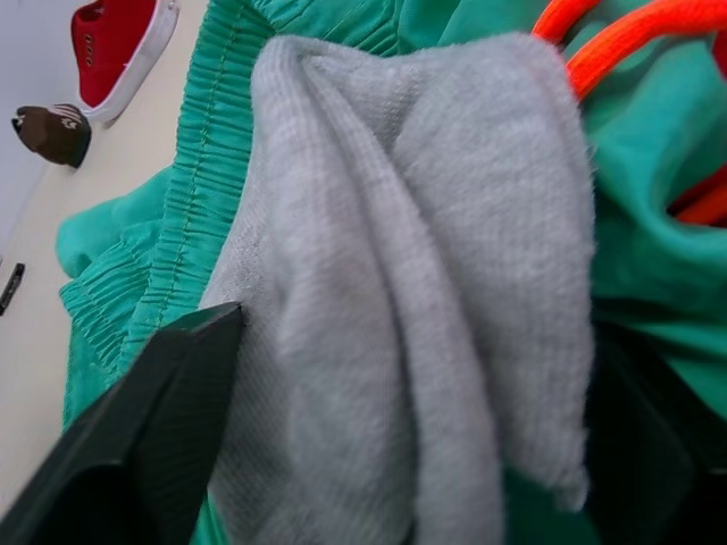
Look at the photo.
### Looking at this photo, what's the depth of point 698,182 (cm)? Number only.
6.4

### For this image, determine the depth of point 281,87. (in cm) Number only.
8.0

### Depth reading at point 249,30 (cm)? Number only.
13.4

### Can you tell me which is farther away, point 375,63 or point 650,28?
point 375,63

